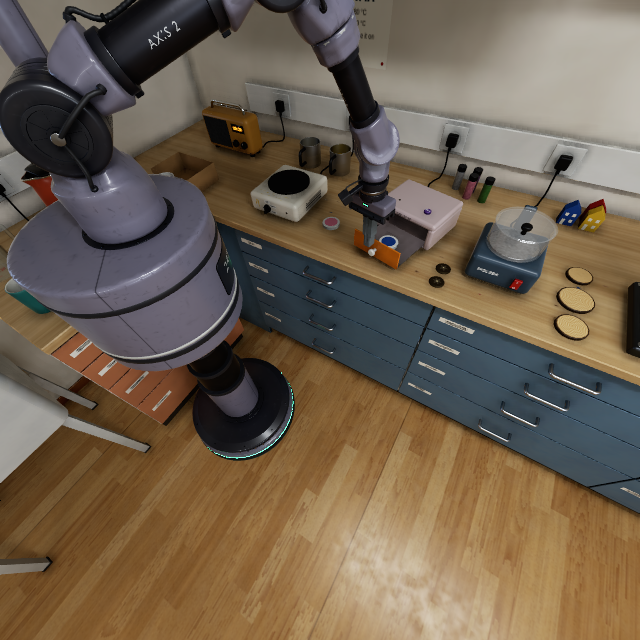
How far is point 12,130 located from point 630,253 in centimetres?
140.7

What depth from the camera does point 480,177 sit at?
113.5 centimetres

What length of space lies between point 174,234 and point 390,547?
133.1 cm

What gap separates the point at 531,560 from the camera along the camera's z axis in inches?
44.31

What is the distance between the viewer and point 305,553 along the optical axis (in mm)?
1167

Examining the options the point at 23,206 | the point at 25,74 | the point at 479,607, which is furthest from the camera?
the point at 23,206

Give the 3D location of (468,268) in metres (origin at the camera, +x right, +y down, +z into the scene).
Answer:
(0.417, -0.144, 0.838)

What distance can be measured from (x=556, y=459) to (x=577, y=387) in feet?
1.83

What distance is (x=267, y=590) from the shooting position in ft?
3.64

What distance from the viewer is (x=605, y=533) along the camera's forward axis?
3.812 feet

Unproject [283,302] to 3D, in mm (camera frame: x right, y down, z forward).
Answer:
(-167, -80, 1365)

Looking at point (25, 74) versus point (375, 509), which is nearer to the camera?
point (25, 74)

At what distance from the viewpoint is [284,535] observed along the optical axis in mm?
1204

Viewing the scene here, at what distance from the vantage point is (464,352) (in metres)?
0.96

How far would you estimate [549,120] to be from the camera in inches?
36.24

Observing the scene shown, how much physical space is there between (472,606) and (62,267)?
156.8cm

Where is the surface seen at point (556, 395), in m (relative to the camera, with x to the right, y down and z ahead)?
(0.701, 0.224, 0.886)

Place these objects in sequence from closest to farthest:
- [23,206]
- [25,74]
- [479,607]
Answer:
[25,74] → [479,607] → [23,206]

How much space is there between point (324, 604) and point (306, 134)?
1913mm

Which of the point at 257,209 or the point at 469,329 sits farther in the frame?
the point at 257,209

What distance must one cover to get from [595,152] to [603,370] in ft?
2.21

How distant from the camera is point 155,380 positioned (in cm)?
122.5
